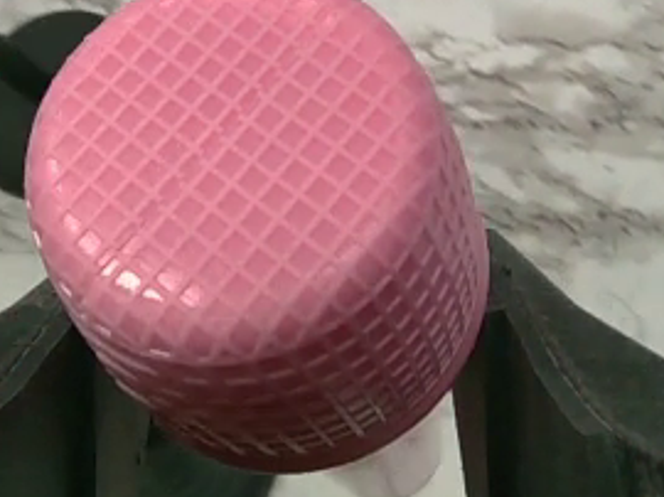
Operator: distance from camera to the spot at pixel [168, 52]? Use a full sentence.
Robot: The estimated depth of the spot at pixel [168, 52] from the camera is 8.8 centimeters.
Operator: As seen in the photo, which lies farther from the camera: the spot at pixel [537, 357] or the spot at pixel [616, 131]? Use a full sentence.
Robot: From the camera's viewpoint, the farther of the spot at pixel [537, 357] and the spot at pixel [616, 131] is the spot at pixel [616, 131].
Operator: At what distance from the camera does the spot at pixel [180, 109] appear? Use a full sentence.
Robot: Relative to the camera, the spot at pixel [180, 109] sits at a depth of 8.5 centimeters.
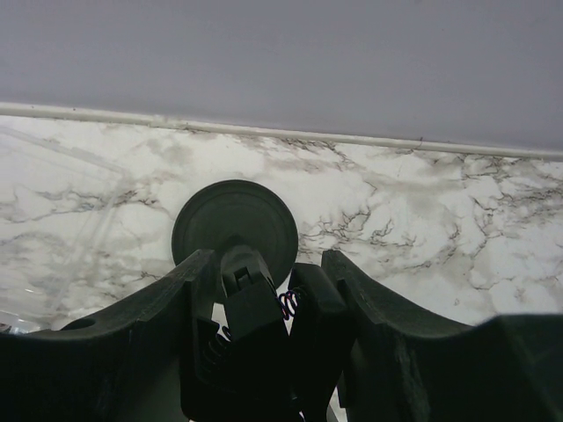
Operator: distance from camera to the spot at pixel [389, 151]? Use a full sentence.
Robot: The estimated depth of the spot at pixel [389, 151] from the camera is 38.0 centimeters.
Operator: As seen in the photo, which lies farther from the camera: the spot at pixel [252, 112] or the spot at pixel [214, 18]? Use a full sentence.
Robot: From the camera's viewpoint, the farther of the spot at pixel [252, 112] and the spot at pixel [214, 18] is the spot at pixel [252, 112].
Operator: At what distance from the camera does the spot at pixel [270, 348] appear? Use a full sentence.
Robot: Relative to the camera, the spot at pixel [270, 348] sits at a depth of 9.9 centimeters.
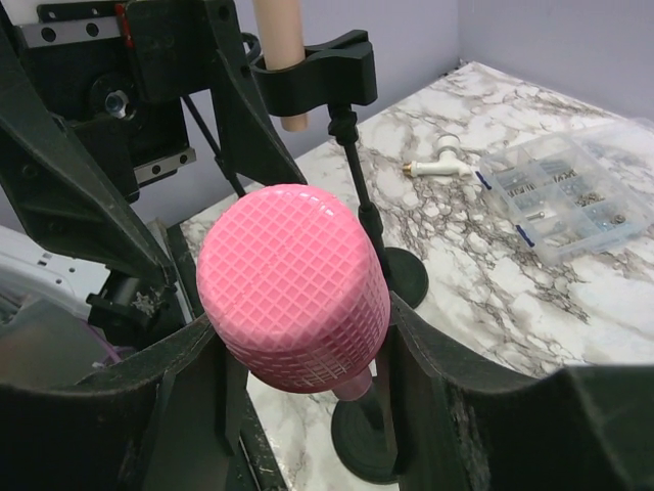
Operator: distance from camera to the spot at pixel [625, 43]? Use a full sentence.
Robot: The estimated depth of the spot at pixel [625, 43] from the camera is 58.8 centimeters.
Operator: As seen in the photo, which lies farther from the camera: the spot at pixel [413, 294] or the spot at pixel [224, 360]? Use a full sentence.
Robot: From the camera's viewpoint, the farther of the spot at pixel [413, 294] and the spot at pixel [224, 360] is the spot at pixel [413, 294].
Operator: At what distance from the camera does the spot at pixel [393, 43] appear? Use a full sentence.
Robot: Relative to the camera, the spot at pixel [393, 43] sits at a depth of 80.9 centimeters.
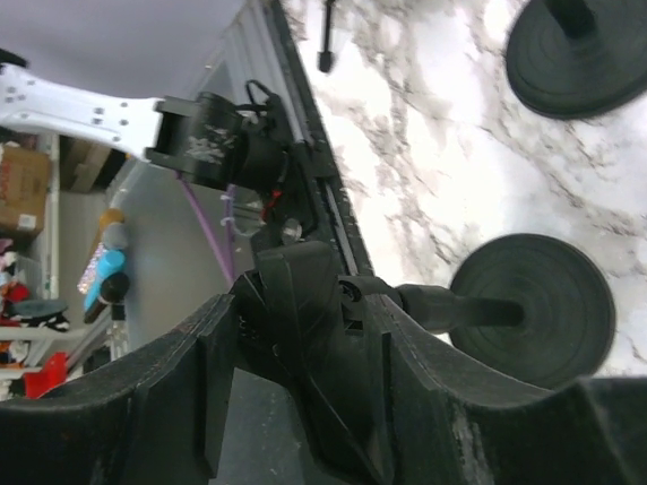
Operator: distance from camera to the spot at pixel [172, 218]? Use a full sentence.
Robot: The estimated depth of the spot at pixel [172, 218] from the camera is 71.9 centimeters.
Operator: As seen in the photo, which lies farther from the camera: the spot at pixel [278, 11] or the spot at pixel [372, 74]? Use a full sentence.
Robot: From the camera's viewpoint, the farther of the spot at pixel [278, 11] and the spot at pixel [372, 74] is the spot at pixel [278, 11].
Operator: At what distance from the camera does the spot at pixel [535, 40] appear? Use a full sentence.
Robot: Relative to the camera, the spot at pixel [535, 40] sits at a depth of 31.1 centimeters.
